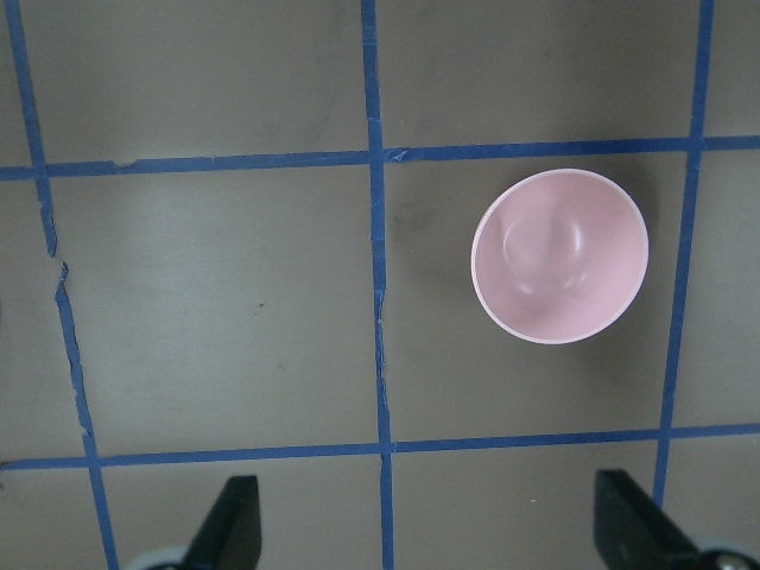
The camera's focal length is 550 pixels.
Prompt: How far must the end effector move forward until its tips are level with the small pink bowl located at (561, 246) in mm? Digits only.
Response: 266

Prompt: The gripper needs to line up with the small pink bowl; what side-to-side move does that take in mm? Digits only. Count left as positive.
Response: -121

